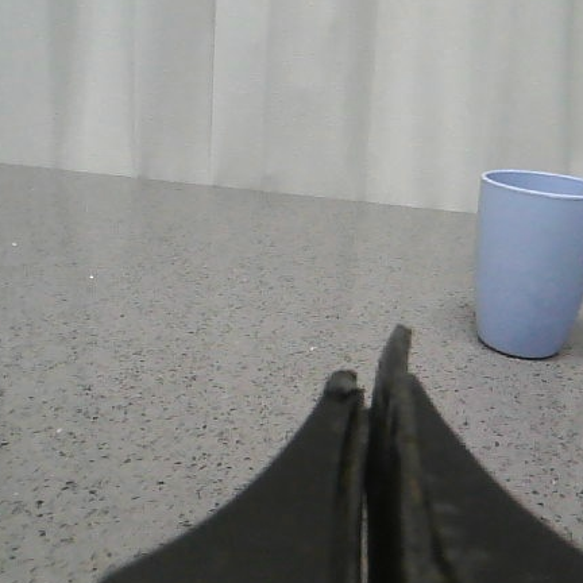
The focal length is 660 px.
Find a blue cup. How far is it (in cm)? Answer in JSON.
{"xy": [541, 259], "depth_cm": 37.8}
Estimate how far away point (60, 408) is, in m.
0.31
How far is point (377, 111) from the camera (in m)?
0.76
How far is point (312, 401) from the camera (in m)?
0.34
